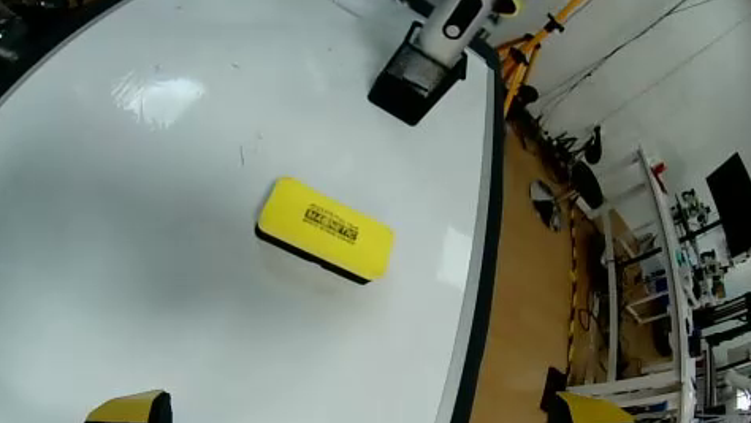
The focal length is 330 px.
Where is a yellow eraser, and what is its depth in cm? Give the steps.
Location: (300, 222)
Edges: (267, 203), (387, 263)
Size in pixels = √((387 − 267)² + (263 − 203)²) = 134 px
Physical size ≈ 10.8 cm
Depth = focal length × physical size / size in pixels = 330 × 10.8 / 134 = 26.6 cm
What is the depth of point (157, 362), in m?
0.197
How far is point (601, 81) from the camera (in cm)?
177.7
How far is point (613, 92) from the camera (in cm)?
179.0
